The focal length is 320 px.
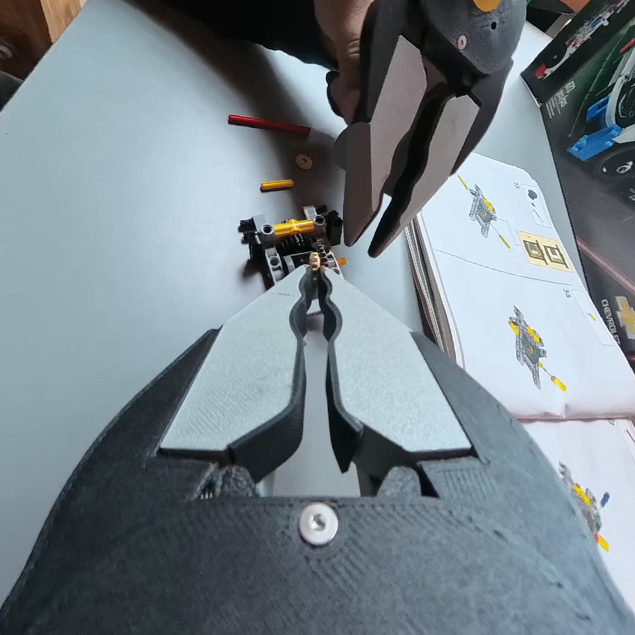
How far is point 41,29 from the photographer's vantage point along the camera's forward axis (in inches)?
27.52

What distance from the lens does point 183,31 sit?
0.779 ft

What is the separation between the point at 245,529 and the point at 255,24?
12.43 inches

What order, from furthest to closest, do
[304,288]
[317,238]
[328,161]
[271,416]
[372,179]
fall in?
[328,161] > [317,238] > [372,179] > [304,288] > [271,416]

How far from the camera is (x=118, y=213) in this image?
0.564 feet

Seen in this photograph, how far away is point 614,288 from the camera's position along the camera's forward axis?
306 mm

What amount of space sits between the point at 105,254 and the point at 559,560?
0.638 feet

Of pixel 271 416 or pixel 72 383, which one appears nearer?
pixel 271 416

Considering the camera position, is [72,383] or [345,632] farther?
[72,383]

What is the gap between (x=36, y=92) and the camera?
17.7 cm

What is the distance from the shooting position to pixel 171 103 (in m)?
0.210

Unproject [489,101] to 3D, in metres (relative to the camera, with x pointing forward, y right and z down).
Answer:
(0.182, 0.100, -0.126)

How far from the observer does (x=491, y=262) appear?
0.273 metres

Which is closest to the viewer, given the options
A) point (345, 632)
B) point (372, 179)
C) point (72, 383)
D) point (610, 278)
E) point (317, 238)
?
point (345, 632)

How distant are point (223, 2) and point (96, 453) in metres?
0.308

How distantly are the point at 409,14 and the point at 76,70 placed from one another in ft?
0.647

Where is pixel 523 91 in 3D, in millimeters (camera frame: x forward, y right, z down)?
(454, 299, -329)

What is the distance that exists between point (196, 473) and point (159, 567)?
0.016 metres

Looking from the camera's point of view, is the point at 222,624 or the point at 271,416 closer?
the point at 222,624

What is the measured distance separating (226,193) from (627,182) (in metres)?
0.393

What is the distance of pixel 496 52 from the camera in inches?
6.58

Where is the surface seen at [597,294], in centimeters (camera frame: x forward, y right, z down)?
(31.7, 27.4, -2.3)

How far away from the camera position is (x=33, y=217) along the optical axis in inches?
6.11
